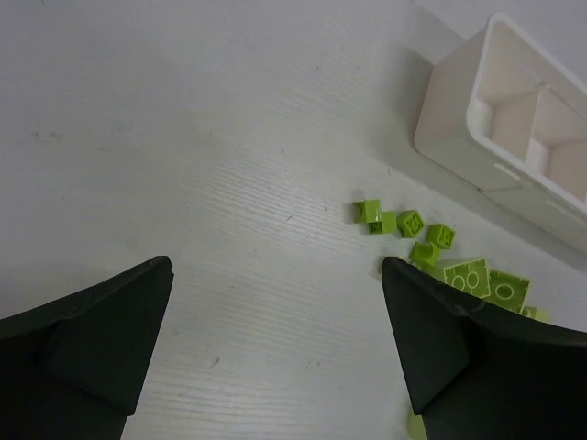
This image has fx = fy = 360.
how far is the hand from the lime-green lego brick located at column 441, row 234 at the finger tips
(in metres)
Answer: 0.179 m
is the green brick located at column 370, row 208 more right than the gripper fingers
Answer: yes
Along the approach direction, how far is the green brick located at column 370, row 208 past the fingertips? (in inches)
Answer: 3.3 in
